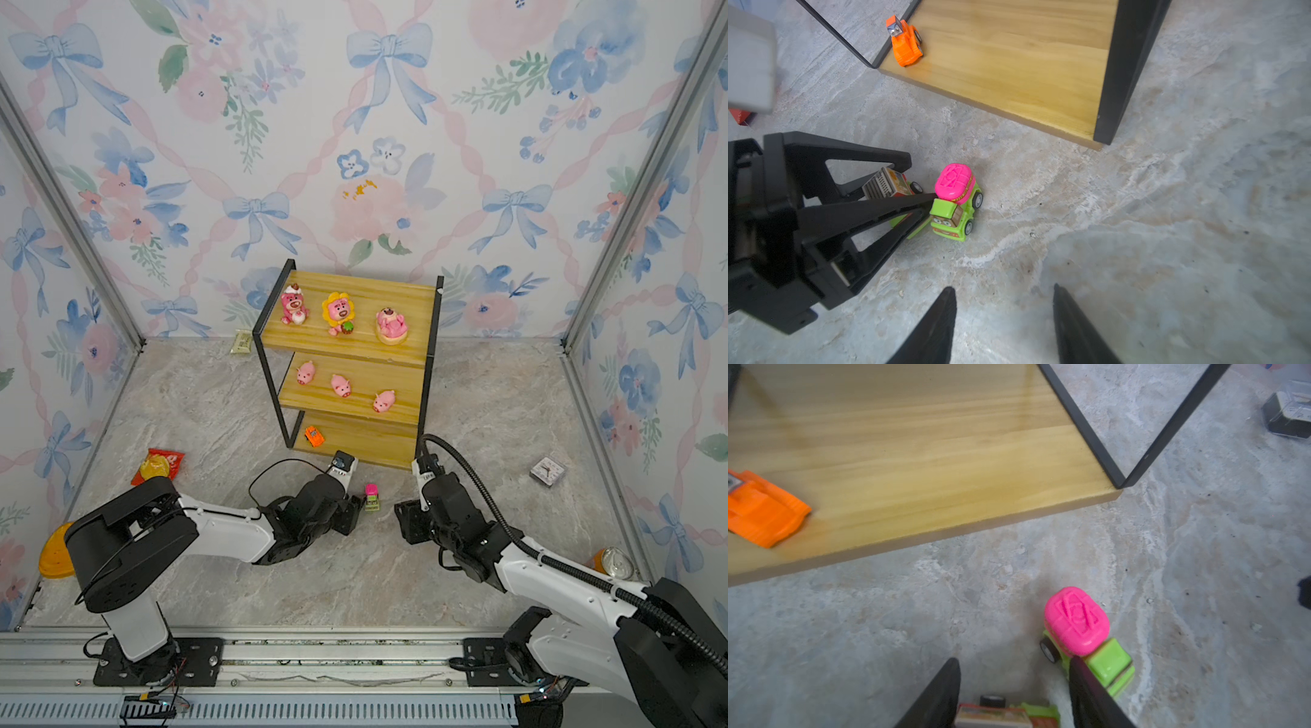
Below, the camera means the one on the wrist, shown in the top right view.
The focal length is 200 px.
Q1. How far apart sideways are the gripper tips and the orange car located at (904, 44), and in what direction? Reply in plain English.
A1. Close to 10.3 cm to the left.

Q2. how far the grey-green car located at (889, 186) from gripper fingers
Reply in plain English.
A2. approx 12.3 cm

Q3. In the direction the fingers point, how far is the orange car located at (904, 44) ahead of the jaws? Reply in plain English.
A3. The orange car located at (904, 44): 19.8 cm.

